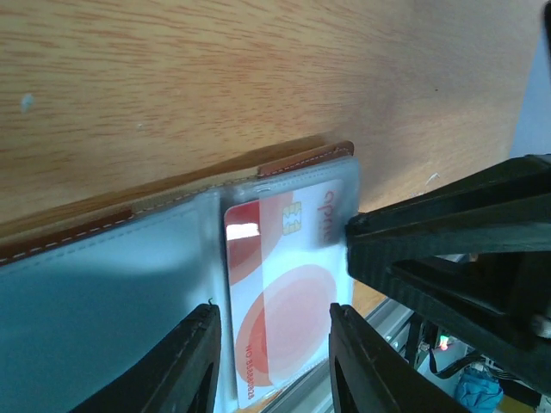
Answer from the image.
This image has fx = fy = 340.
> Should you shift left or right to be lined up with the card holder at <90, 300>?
Compared with the jaws, the card holder at <90, 300> is off to the left.
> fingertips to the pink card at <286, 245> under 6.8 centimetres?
Yep.
